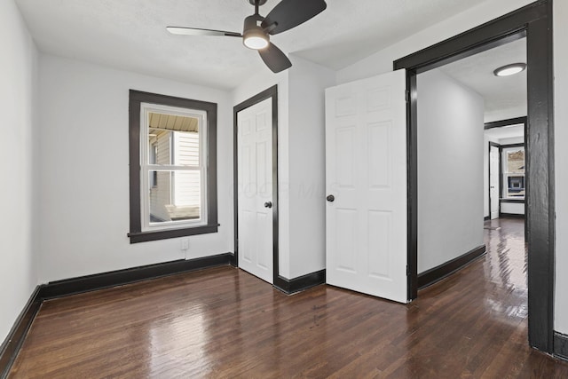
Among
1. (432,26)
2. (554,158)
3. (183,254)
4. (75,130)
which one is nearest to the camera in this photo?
(554,158)

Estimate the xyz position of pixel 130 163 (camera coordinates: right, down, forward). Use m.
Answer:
(-1.82, -0.31, 3.31)

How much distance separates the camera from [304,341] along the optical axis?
2.03 metres

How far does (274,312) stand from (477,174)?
3637 millimetres

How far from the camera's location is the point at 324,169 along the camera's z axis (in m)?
3.26

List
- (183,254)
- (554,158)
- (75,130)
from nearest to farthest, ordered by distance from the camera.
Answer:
(554,158), (75,130), (183,254)

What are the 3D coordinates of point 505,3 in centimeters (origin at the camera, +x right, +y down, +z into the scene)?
(160, -135, 201)

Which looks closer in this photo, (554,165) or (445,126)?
(554,165)

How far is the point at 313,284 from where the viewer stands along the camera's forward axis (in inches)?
122

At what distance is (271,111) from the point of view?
126 inches

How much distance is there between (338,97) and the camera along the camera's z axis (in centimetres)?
299

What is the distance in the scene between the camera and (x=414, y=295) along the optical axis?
269 cm

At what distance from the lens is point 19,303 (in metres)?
2.10

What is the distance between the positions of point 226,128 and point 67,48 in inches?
75.2

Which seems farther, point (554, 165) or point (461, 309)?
point (461, 309)

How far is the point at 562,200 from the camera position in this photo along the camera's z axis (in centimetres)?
177

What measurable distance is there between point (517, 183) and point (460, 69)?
7.63 metres

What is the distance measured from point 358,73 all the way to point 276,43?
0.99 meters

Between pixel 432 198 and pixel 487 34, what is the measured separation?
1675 millimetres

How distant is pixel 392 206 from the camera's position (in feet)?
8.76

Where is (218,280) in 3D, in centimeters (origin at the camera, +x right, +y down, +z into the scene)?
(-79, 110, 339)

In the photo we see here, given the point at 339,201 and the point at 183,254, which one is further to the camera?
the point at 183,254

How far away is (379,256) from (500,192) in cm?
856
